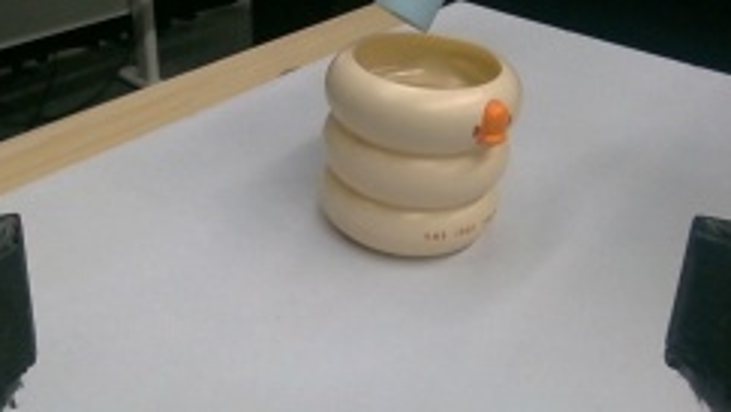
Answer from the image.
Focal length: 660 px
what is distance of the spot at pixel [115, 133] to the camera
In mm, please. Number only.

489

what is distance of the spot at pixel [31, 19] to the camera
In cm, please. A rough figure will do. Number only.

165

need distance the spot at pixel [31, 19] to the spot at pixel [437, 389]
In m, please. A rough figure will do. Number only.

1.74

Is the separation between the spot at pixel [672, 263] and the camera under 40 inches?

Yes

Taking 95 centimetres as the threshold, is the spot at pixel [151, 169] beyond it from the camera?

No

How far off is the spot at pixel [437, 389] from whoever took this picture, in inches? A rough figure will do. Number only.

12

